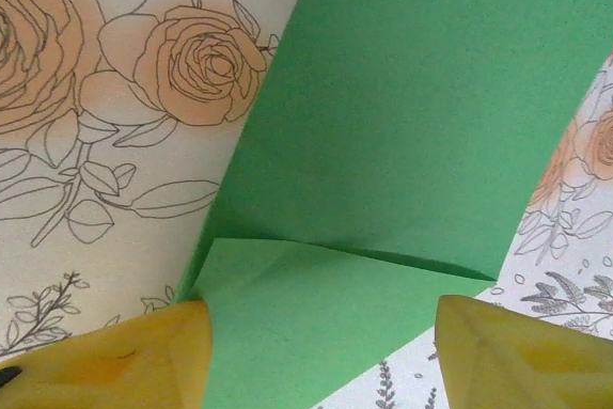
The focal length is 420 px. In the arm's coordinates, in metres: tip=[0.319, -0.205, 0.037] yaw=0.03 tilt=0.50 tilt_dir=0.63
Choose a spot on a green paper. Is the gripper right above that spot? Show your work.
Green paper: at (451, 35)
Spot straight below the gripper: (295, 286)
Offset right in the picture ≈ 0.045 m
Offset up in the picture ≈ 0.065 m
Picture right, in the arm's axes = (cos(yaw), sin(yaw)) = (cos(0.03), sin(0.03)) = (1.000, 0.030)
Picture up, in the arm's axes = (-sin(yaw), cos(yaw)) = (-0.030, 1.000)
Move = offset right × picture right + offset up × picture up = 0.045 × (1.000, 0.030) + 0.065 × (-0.030, 1.000) = (0.043, 0.066) m
New position = tip + move = (0.319, -0.205) + (0.043, 0.066) = (0.362, -0.139) m
Distance to move = √(0.043² + 0.066²) = 0.079 m
Lined up (within 0.02 m)? 0.079 ≥ 0.02, so no
